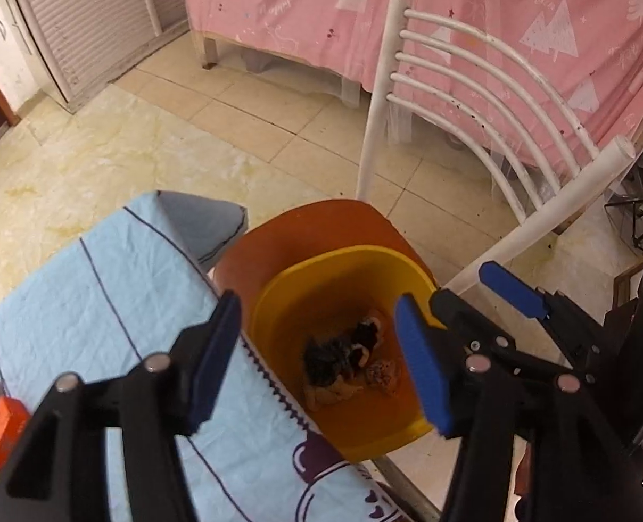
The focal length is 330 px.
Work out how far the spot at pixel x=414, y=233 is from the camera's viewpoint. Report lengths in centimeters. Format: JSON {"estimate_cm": 112.3}
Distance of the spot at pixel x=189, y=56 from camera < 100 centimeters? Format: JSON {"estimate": false}
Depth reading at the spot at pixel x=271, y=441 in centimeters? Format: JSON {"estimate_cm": 19.6}
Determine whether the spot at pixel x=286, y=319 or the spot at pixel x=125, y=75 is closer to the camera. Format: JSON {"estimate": "spot at pixel x=286, y=319"}
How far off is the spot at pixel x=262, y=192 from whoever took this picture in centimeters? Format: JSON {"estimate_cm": 117.8}
